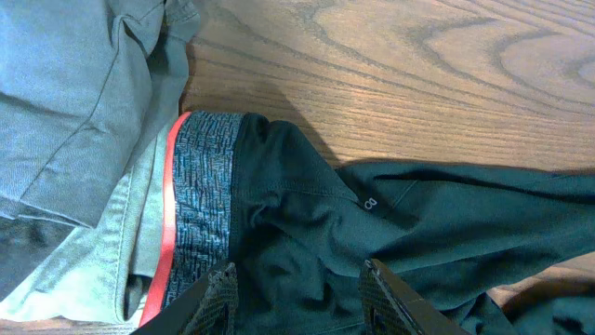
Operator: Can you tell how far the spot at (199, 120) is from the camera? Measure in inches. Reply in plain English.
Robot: The spot at (199, 120) appears at a camera distance of 7.9 inches.
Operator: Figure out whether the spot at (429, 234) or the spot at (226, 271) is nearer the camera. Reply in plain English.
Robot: Looking at the spot at (226, 271) and the spot at (429, 234), what sits nearer the lens is the spot at (226, 271).
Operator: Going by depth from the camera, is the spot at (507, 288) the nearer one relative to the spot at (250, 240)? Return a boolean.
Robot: false
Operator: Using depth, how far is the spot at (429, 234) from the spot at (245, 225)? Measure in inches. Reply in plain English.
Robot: The spot at (429, 234) and the spot at (245, 225) are 6.5 inches apart.
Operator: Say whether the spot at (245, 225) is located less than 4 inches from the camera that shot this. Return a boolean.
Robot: false
